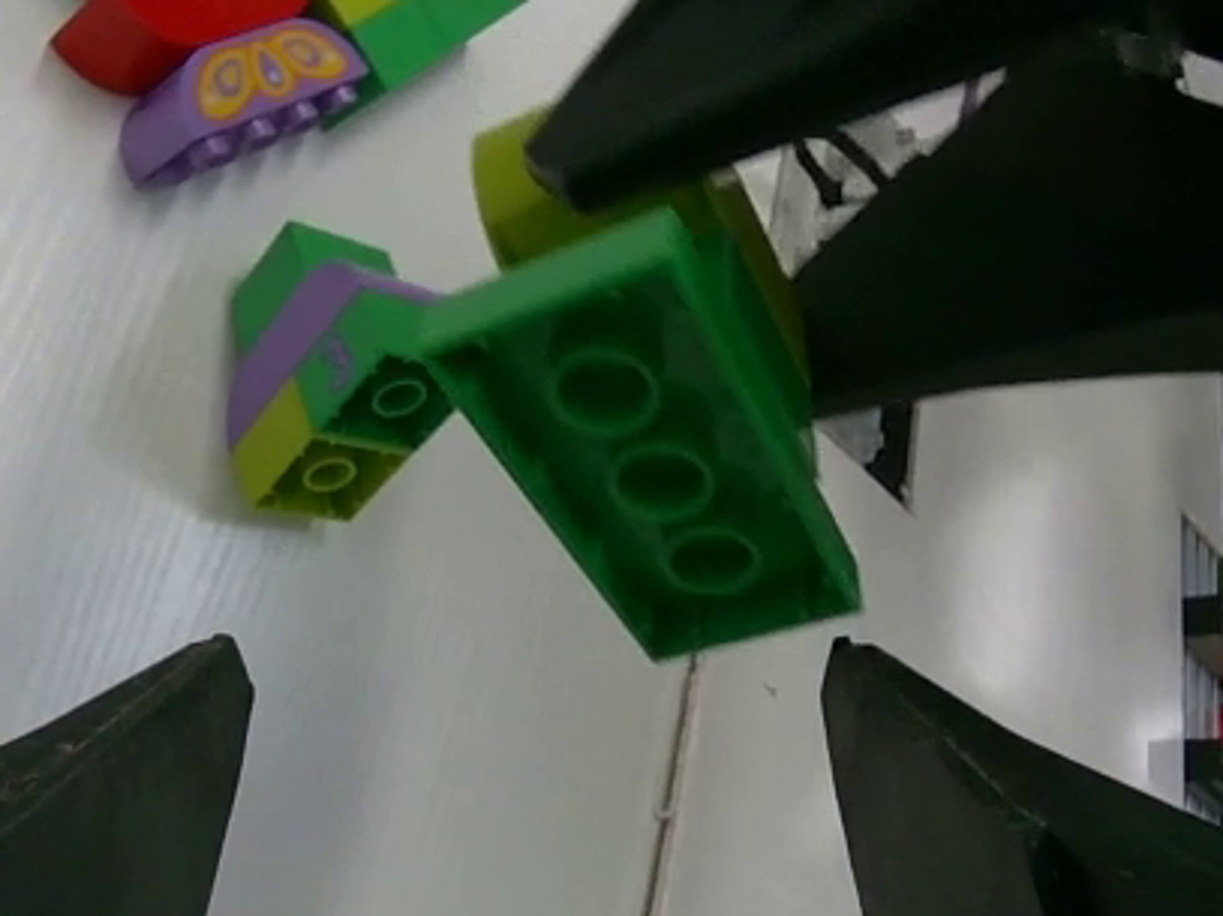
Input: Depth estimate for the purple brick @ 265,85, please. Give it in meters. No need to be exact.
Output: 0.29
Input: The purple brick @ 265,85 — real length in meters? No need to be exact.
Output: 0.07
